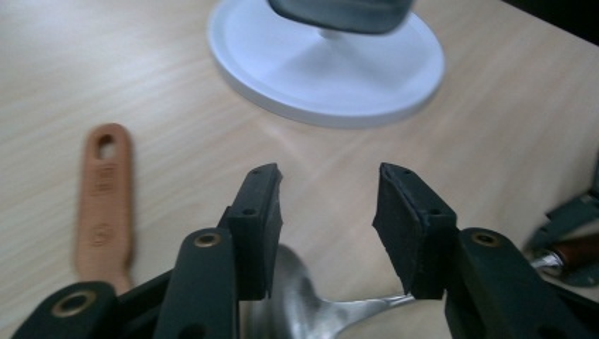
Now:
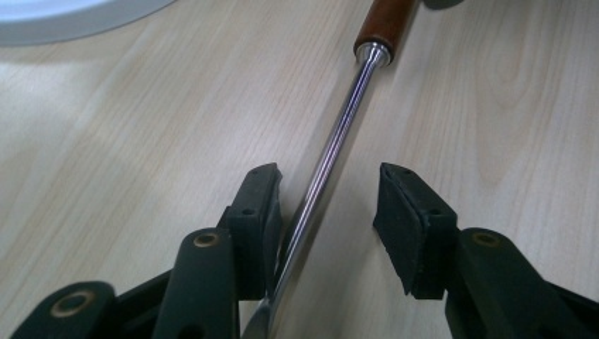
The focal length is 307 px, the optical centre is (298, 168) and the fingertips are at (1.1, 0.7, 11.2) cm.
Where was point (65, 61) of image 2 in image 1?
[312, 136]
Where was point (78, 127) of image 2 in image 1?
[310, 180]
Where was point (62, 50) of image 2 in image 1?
[312, 129]
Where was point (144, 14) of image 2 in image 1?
[363, 127]
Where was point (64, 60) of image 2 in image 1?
[311, 135]
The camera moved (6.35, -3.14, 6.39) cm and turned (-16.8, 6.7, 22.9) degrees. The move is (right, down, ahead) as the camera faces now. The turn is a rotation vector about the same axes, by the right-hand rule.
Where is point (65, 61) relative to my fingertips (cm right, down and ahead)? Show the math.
In image 1: (312, 136)
Lens distortion: small
Without the rotation = (312, 136) rotated by (16.8, -6.7, -22.9) degrees = (243, 46)
Parallax in x = 243 − 65 = 178 px
Pixels from centre = 243 − 298 = -55 px
Depth = (focal length × move right − pixels from centre × move ahead) / parallax = (307 × 6.35 − (-55) × 6.39) / 178 = (1949.45 − (-351.45)) / 178 = 2300.9 / 178 = 12.9 cm
Right of the camera ≈ -9.9 cm
Down from the camera ≈ -4.6 cm
Offset = (right, down, depth) − fingertips = (-9.9, -4.6, 12.9) − (1.1, 0.7, 11.2) = (-11.0, -5.3, 1.7) cm
If I closed now, would that point be between the fingertips? no
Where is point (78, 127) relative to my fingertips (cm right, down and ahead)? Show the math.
In image 1: (310, 180)
Lens distortion: small
Without the rotation = (310, 180) rotated by (16.8, -6.7, -22.9) degrees = (260, 92)
Parallax in x = 260 − 78 = 182 px
Pixels from centre = 260 − 298 = -38 px
Depth = (focal length × move right − pixels from centre × move ahead) / parallax = (307 × 6.35 − (-38) × 6.39) / 182 = (1949.45 − (-242.82)) / 182 = 2192.27 / 182 = 12.0 cm
Right of the camera = (x − centre x) × depth / focal length = (78 − 298) × 12.0 / 307 = -8.6 cm
Down from the camera = (y − centre y) × depth / focal length = (127 − 168) × 12.0 / 307 = -1.6 cm
Offset = (right, down, depth) − fingertips = (-8.6, -1.6, 12.0) − (1.1, 0.7, 11.2) = (-9.7, -2.3, 0.8) cm
If I closed now, would that point be between the fingertips? no
